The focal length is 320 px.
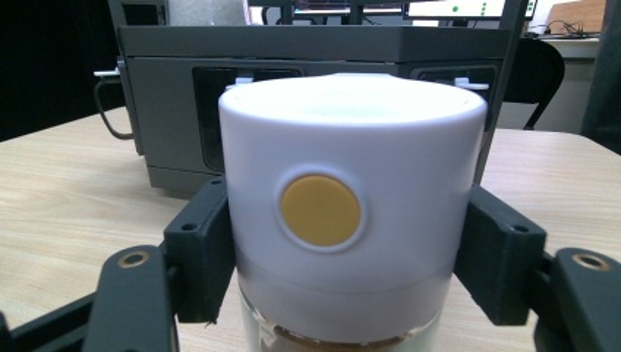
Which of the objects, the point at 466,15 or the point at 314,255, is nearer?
the point at 314,255

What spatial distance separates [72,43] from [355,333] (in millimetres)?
1801

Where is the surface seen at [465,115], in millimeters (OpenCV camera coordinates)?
(30, -12, 61)

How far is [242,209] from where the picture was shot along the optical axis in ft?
0.241

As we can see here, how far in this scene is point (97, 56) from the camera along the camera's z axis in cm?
141.1

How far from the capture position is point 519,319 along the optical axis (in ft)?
0.248

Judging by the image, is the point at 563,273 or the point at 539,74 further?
the point at 539,74

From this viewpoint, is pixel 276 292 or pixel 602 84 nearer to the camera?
pixel 276 292

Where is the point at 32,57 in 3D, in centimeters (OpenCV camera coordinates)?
(-113.9, -48.5, 130.3)

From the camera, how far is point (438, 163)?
62 mm

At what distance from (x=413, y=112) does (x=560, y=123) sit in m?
1.584

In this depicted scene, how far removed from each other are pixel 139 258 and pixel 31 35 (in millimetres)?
1738

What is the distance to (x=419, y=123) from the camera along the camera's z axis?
0.057 metres

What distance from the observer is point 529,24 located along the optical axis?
167.7 cm

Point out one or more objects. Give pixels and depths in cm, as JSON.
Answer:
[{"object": "cap", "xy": [352, 145], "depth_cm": 5.7}]

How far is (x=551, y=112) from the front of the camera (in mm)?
1279

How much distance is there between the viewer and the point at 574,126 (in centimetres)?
125.9
